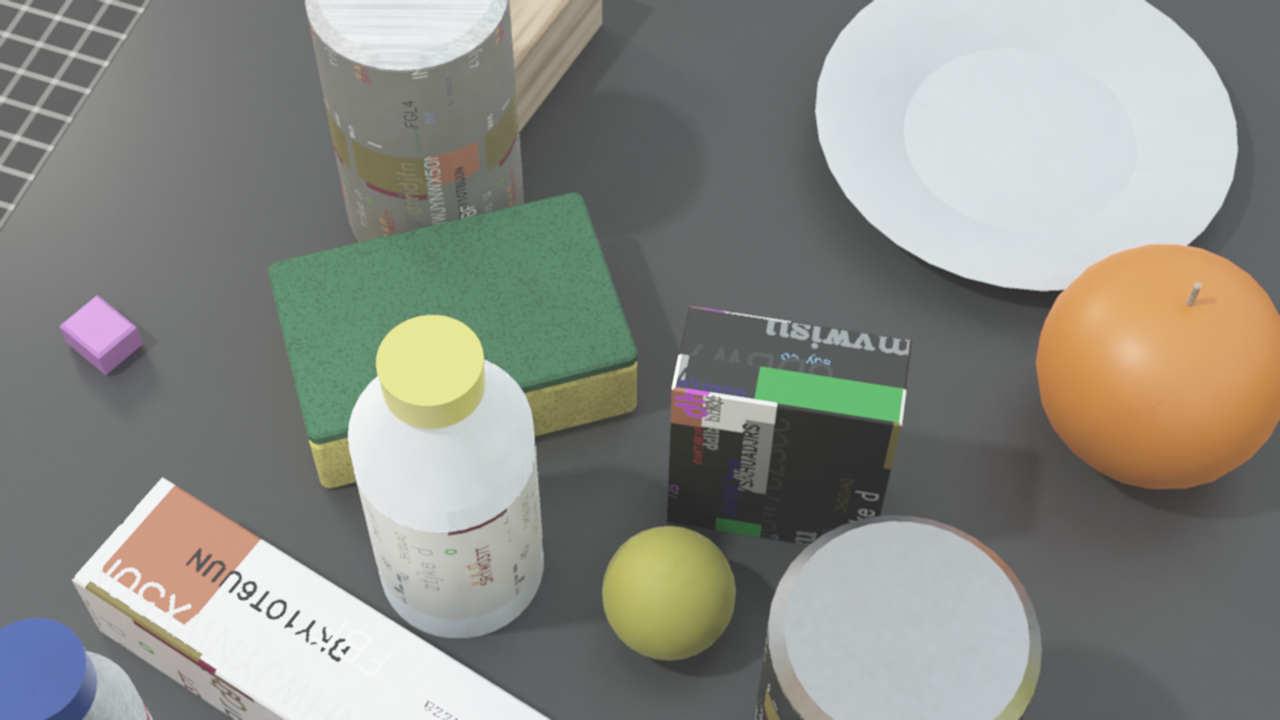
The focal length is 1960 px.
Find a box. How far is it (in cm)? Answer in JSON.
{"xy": [782, 425], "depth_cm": 60.1}
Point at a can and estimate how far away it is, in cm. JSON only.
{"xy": [419, 109], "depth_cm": 63.9}
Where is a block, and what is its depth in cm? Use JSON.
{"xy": [101, 335], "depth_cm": 69.2}
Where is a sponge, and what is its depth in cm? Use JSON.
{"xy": [479, 281], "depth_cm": 67.7}
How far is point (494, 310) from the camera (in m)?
0.67
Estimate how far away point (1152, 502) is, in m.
0.68
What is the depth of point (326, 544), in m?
0.66
